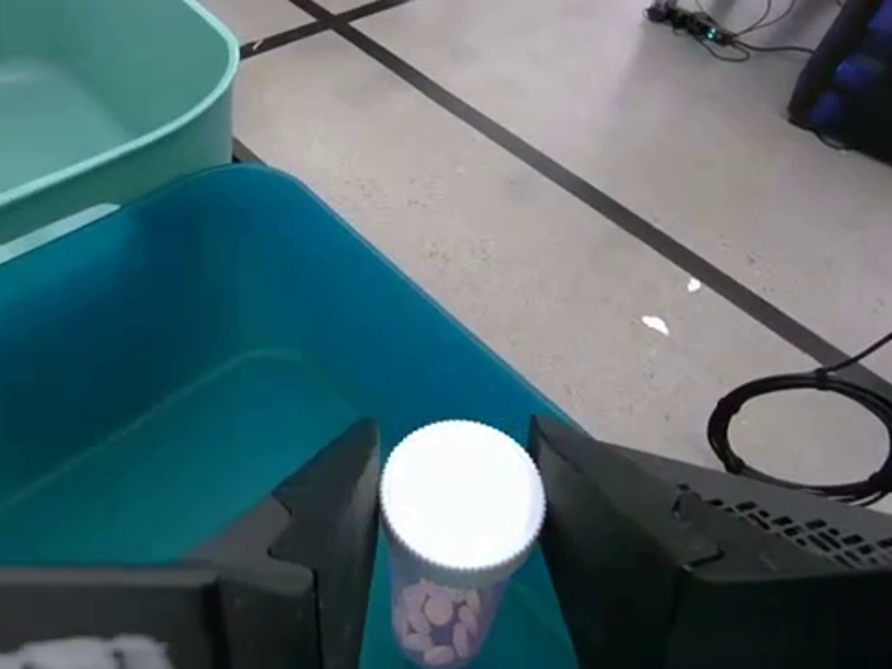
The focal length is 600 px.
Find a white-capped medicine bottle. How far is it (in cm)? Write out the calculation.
Position in the image: (459, 530)
Endpoints: (387, 544), (536, 544)
Size in pixels = 536 - 387 = 149 px
Real size ≈ 2.2 cm
Distance from the camera = focal length · real size / size in pixels = 600 · 2.2 / 149 = 8.9 cm
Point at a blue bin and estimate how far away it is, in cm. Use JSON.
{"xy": [149, 372], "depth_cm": 17.2}
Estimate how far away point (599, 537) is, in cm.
7.5
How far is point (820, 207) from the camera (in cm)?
157.7
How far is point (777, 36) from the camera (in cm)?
212.0
